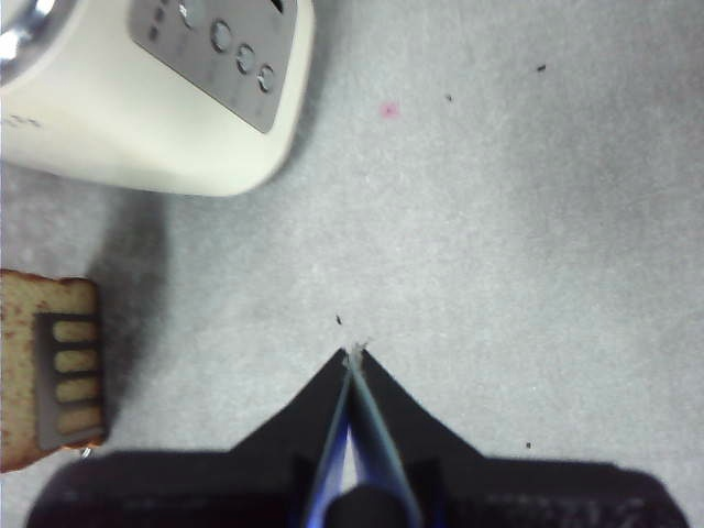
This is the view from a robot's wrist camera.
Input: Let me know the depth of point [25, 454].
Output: 27.4 centimeters
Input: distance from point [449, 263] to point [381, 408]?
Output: 19.2 centimeters
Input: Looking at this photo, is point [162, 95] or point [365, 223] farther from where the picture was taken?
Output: Point [365, 223]
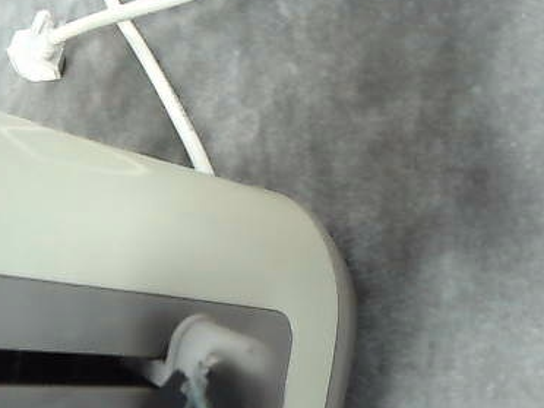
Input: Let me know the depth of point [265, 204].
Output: 18.4 centimeters
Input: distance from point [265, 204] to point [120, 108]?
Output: 17.1 centimeters
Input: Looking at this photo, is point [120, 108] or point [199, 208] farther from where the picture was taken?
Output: Point [120, 108]
